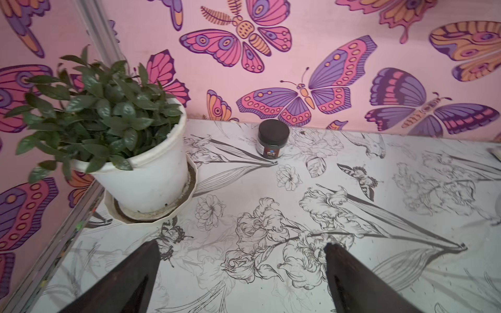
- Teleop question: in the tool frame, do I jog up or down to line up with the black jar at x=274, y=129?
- For pointing at the black jar at x=274, y=129, the required vertical shift in the end effector's frame is down.
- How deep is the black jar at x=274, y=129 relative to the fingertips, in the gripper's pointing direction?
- Moving straight along its axis, the tool tip reaches the level of the black jar at x=274, y=129 after 29.7 centimetres.
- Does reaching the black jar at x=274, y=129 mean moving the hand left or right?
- The side of the gripper that the black jar at x=274, y=129 is on is the right.
